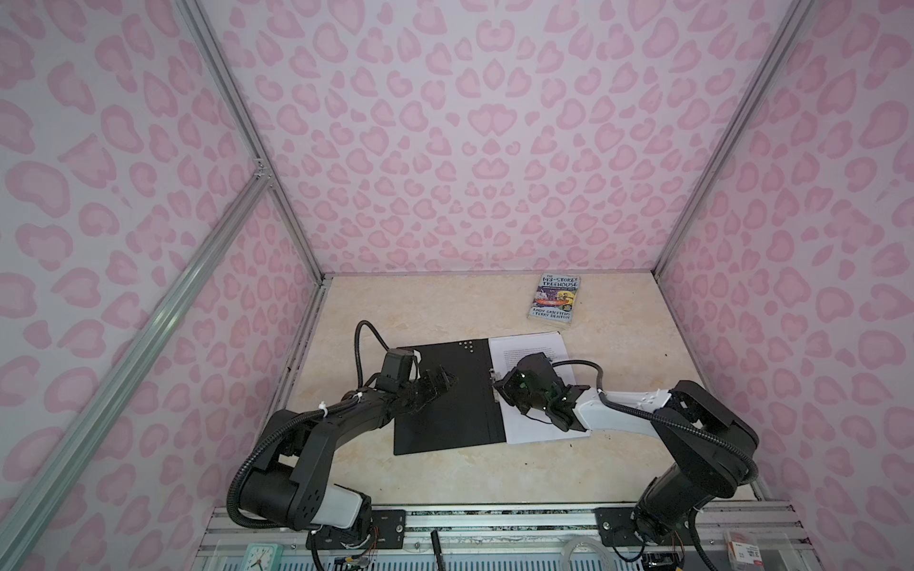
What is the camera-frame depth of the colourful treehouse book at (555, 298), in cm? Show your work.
True size ~ 13.9 cm
Opposite edges: (533, 293), (577, 304)
Size in pixels = sqrt((577 - 533)**2 + (304 - 293)**2) = 45 px
Focal length ~ 360 px
Distance from the camera = focal length * true size / size in pixels = 360 * 13.9 / 45 = 111.2 cm
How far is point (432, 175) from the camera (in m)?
0.996
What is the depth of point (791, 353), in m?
0.777
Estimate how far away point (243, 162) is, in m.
0.892
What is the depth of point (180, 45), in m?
0.692
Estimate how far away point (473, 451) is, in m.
0.854
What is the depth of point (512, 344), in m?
1.043
